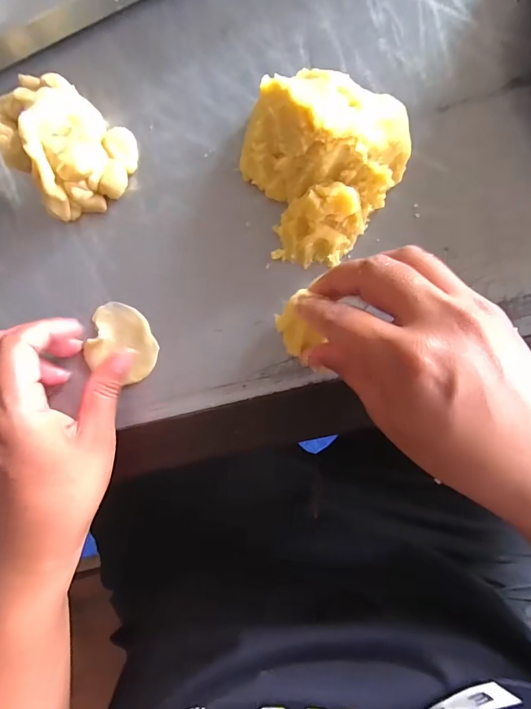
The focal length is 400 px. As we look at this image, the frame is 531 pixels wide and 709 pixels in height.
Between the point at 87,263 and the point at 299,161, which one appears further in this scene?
the point at 87,263

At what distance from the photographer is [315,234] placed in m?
0.26

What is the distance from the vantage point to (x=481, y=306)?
0.19 m

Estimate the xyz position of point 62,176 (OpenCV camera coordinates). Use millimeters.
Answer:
(-134, -118, 264)

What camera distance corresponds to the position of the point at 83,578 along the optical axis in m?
0.57

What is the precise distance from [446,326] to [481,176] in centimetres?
15.2

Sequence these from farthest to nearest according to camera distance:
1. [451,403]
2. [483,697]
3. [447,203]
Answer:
[447,203], [483,697], [451,403]

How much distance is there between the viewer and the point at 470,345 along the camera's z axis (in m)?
0.17

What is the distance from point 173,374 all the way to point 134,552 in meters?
0.21

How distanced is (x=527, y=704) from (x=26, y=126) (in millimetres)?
413

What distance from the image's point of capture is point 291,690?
8.98 inches

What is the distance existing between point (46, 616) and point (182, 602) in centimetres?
12.7

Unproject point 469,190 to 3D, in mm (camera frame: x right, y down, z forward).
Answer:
(134, -108, 263)

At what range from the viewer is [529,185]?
0.26m

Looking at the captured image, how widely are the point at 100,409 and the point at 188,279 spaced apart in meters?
0.11

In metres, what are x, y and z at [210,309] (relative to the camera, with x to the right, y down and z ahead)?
(-0.039, -0.032, 0.281)

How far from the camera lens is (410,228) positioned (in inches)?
10.42

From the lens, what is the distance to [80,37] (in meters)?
0.28

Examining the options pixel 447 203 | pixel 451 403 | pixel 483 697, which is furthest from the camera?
pixel 447 203

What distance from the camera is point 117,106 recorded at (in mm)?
282

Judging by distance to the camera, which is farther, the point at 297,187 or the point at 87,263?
the point at 87,263

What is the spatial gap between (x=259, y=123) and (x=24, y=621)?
0.32m

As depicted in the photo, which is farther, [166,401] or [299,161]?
[166,401]
